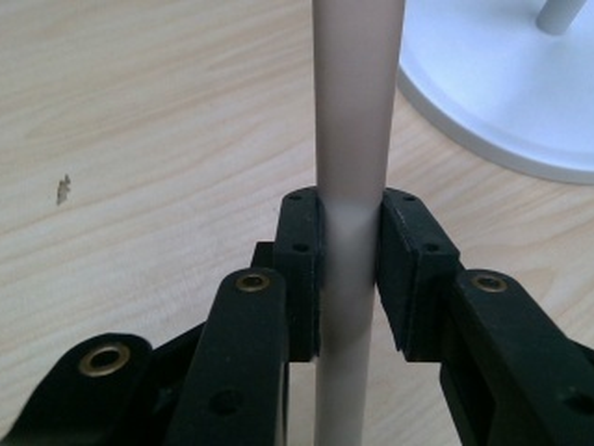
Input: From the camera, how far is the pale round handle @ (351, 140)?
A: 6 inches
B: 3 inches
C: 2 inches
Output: B
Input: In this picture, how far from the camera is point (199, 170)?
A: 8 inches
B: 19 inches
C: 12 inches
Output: A
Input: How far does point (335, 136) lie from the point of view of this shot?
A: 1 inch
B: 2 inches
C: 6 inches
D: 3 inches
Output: D
